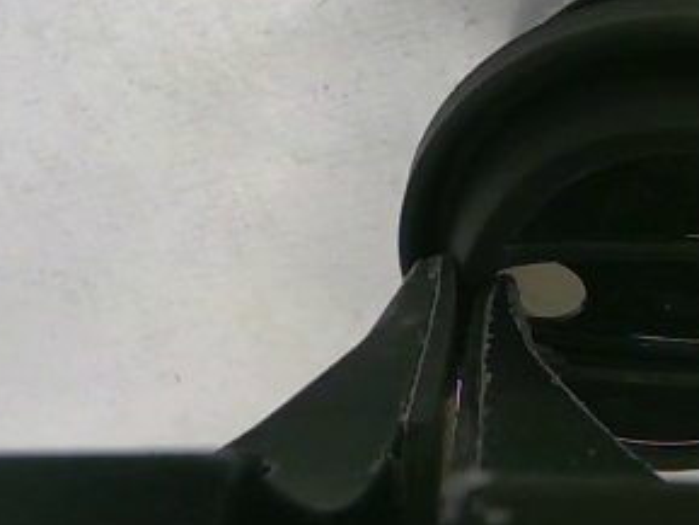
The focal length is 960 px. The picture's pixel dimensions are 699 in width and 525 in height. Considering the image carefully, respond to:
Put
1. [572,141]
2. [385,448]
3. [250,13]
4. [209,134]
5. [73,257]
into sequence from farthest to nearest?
1. [73,257]
2. [209,134]
3. [250,13]
4. [572,141]
5. [385,448]

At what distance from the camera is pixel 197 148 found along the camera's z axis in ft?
0.93

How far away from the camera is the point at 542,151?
13.1 cm

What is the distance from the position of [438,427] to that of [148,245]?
0.746ft

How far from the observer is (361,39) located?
0.846ft

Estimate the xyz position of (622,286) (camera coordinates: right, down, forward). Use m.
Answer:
(0.042, 0.004, 0.144)

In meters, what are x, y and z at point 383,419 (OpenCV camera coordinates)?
(0.003, 0.014, 0.089)

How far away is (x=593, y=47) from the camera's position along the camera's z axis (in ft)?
0.42

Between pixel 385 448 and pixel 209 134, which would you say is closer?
pixel 385 448

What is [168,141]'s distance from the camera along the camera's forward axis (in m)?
0.28

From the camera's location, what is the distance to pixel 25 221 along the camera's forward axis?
0.30m

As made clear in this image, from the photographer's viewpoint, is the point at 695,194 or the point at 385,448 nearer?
the point at 385,448

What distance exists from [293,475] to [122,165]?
0.744 feet

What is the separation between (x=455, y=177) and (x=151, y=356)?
20.1cm

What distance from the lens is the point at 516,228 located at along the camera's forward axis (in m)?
0.13

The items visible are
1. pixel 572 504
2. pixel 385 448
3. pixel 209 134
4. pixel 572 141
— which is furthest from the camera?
pixel 209 134

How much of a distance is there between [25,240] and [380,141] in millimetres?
115

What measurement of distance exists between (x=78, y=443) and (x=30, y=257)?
2.98 inches

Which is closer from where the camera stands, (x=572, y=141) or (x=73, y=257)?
(x=572, y=141)

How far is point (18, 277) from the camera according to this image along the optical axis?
315 mm

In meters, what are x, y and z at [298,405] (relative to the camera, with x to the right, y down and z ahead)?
(-0.004, 0.013, 0.094)

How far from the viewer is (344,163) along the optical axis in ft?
0.91

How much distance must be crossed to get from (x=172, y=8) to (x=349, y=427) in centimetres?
19.8
